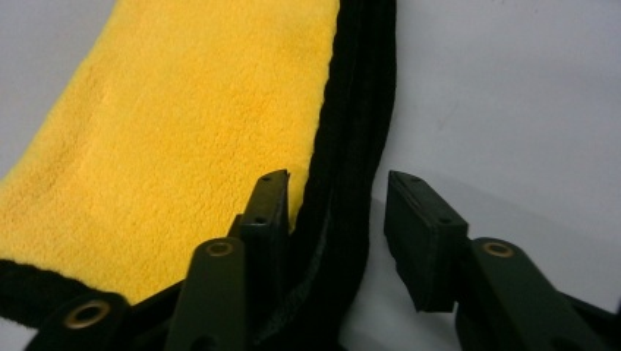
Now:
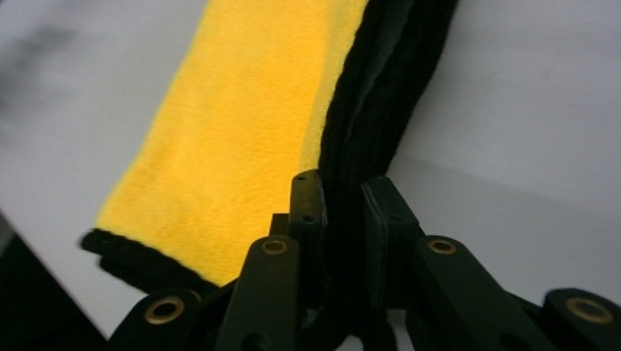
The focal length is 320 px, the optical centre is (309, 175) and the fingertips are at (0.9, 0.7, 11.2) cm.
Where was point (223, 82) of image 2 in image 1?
[142, 79]
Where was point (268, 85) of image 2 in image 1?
[194, 84]
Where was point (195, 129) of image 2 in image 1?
[106, 129]
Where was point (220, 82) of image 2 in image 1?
[139, 78]
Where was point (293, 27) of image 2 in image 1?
[223, 25]
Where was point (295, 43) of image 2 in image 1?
[224, 41]
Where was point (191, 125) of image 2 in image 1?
[101, 124]
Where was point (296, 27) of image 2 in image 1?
[226, 25]
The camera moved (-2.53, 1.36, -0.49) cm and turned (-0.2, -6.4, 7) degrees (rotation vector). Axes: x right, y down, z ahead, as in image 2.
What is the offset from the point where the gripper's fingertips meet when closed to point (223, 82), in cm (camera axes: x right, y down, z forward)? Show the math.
Same point in image 1: (142, 79)
Lens distortion: small
Without the rotation = (142, 79) rotated by (0.2, 6.4, -7) degrees = (175, 101)
Shift in x = 175 - 223 = -48 px
Pixels from centre = 175 - 309 = -134 px
Depth = (focal length × move right - pixels from centre × move ahead) / shift = (320 × (-2.53) - (-134) × (-0.49)) / (-48) = (-809.6 - 65.66) / (-48) = -875.26 / (-48) = 18.2 cm
Right of the camera = (x - centre x) × depth / focal length = (223 - 309) × 18.2 / 320 = -4.9 cm
Down from the camera = (y - centre y) × depth / focal length = (82 - 175) × 18.2 / 320 = -5.3 cm
Offset = (right, down, depth) - fingertips = (-4.9, -5.3, 18.2) - (0.9, 0.7, 11.2) = (-5.8, -6.0, 7.0) cm
Would closing now pinch that exact spot? no
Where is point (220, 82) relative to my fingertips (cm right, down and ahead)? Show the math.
Same point in image 1: (139, 78)
Lens distortion: small
Without the rotation = (139, 78) rotated by (0.2, 6.4, -7) degrees = (172, 100)
Shift in x = 172 - 220 = -48 px
Pixels from centre = 172 - 309 = -137 px
Depth = (focal length × move right - pixels from centre × move ahead) / shift = (320 × (-2.53) - (-137) × (-0.49)) / (-48) = (-809.6 - 67.13) / (-48) = -876.73 / (-48) = 18.3 cm
Right of the camera = (x - centre x) × depth / focal length = (220 - 309) × 18.3 / 320 = -5.1 cm
Down from the camera = (y - centre y) × depth / focal length = (82 - 175) × 18.3 / 320 = -5.3 cm
Offset = (right, down, depth) - fingertips = (-5.1, -5.3, 18.3) - (0.9, 0.7, 11.2) = (-6.0, -6.0, 7.1) cm
Would closing now pinch that exact spot? no
